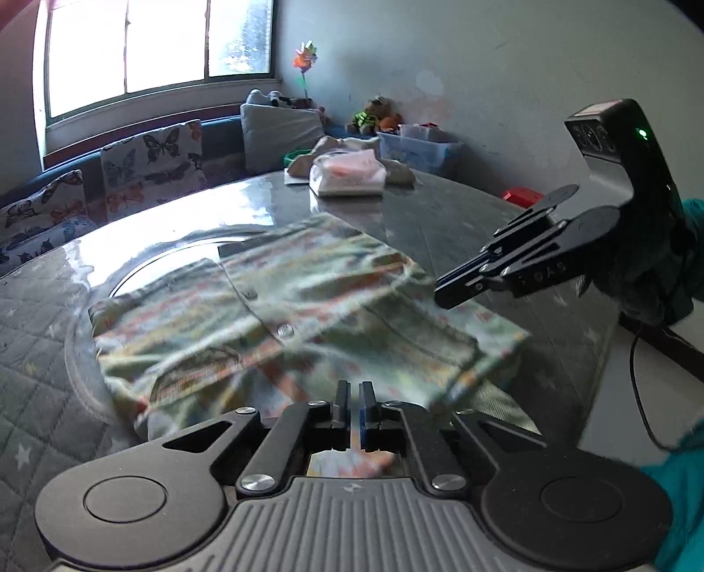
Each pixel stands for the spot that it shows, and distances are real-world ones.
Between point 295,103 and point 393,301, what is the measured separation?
2.491 meters

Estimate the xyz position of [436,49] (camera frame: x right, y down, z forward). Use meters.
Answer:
(0.495, -1.567, 1.464)

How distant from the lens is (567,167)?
130.3cm

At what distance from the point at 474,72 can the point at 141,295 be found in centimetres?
194.8

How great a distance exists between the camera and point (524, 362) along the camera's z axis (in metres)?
0.257

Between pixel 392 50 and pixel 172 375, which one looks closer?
pixel 172 375

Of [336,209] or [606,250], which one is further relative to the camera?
[336,209]

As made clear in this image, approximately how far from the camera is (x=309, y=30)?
1.966m

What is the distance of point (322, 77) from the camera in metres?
2.133

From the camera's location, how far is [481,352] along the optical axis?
24.9 centimetres

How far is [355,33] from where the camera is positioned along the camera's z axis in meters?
1.739

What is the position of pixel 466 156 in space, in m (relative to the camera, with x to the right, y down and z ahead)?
(0.661, -0.903, 1.703)

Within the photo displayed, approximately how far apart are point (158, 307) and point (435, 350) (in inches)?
10.64

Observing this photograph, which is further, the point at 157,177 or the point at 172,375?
the point at 157,177

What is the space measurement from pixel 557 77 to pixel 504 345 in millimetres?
1723

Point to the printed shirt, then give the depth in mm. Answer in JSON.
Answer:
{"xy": [281, 308], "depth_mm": 294}

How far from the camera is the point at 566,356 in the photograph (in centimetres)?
26.2

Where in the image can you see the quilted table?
(44, 334)

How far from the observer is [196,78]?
202.6 centimetres
